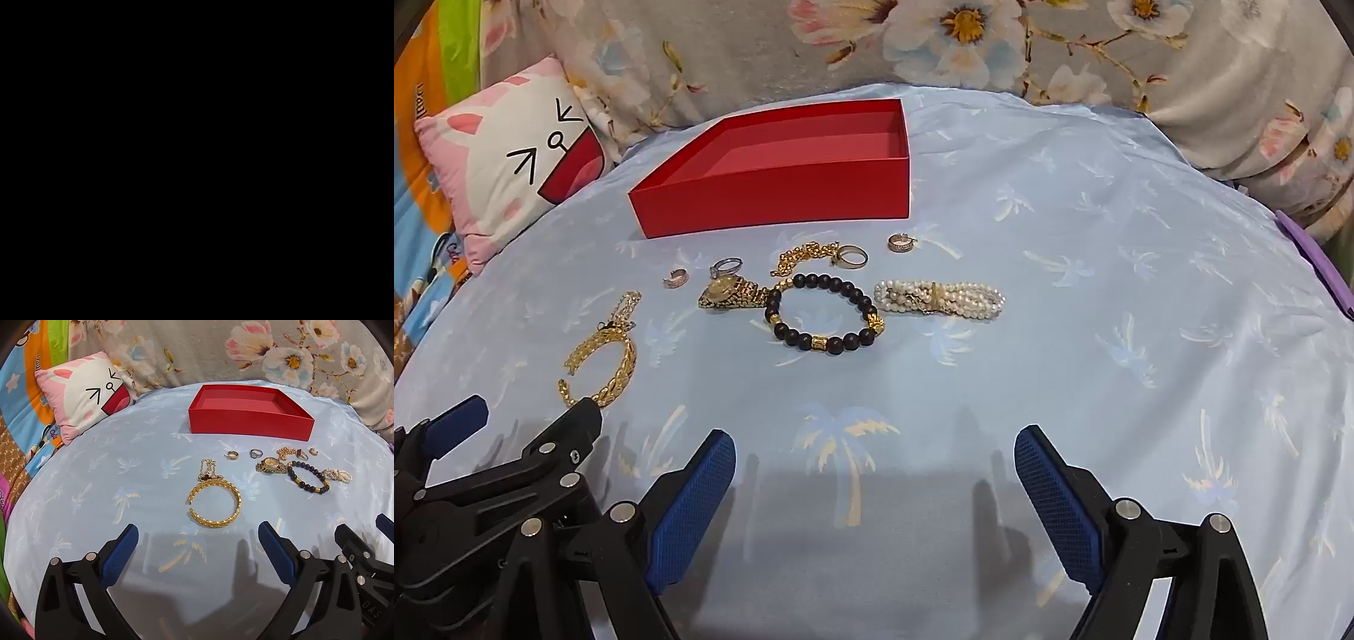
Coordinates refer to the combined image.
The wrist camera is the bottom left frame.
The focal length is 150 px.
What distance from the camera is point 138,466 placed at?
218 millimetres

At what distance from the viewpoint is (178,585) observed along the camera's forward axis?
10.3 centimetres

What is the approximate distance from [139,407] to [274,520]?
19.26 inches

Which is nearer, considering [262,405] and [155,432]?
[155,432]

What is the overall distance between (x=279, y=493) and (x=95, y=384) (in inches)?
24.15

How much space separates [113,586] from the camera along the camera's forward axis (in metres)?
0.098

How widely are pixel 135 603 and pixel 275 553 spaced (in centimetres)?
12.0

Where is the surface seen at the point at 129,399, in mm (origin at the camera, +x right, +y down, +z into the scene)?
(-294, -349, 543)

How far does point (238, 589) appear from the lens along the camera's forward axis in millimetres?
95

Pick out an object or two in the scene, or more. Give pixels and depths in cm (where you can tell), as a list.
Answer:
- blue sheet (86, 472): 22.2 cm
- gold bangle (215, 503)
- red box (248, 424): 24.1 cm

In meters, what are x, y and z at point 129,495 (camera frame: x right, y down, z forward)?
(-0.086, 0.020, 0.177)

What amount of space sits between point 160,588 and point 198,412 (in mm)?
253

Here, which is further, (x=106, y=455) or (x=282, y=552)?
(x=106, y=455)

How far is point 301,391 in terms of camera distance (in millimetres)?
418

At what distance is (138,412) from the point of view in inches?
16.15

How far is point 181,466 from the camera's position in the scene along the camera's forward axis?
208 mm

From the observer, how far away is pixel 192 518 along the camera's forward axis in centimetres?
15.0
